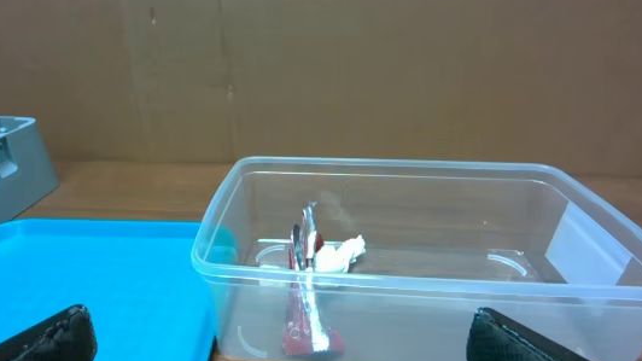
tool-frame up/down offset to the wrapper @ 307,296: down by 9.9 cm
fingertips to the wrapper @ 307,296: 16.2 cm
